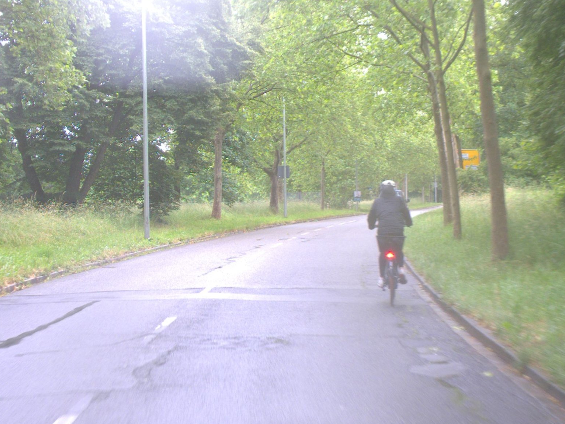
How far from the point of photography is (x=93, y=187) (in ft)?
172

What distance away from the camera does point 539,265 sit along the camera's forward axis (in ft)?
69.6

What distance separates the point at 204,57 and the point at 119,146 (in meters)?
6.04

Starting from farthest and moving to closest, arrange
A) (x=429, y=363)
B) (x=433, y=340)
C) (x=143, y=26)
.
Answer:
(x=143, y=26) → (x=433, y=340) → (x=429, y=363)

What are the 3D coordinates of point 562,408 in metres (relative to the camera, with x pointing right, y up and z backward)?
(2.11, -1.47, -9.48)

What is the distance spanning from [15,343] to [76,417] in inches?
197

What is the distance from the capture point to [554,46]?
101ft

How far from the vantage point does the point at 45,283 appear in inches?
918

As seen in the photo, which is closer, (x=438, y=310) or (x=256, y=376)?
(x=256, y=376)

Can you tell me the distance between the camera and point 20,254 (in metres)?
26.9

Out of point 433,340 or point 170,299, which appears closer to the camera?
point 433,340

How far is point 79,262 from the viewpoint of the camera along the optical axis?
88.6 feet

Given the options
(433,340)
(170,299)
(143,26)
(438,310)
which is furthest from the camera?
(143,26)

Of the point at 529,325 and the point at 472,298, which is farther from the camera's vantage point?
the point at 472,298

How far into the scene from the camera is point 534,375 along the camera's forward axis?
10.8m

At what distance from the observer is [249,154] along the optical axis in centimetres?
7551

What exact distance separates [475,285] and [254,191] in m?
59.2

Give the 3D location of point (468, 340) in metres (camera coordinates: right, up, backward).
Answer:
(2.06, -1.42, -13.89)

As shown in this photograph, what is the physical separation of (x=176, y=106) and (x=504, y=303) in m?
34.6

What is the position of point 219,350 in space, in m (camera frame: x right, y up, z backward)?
(-0.64, -1.40, -12.76)

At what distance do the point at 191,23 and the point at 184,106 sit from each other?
3.29 meters

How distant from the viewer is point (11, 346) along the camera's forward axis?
1345cm

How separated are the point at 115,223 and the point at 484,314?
104 ft
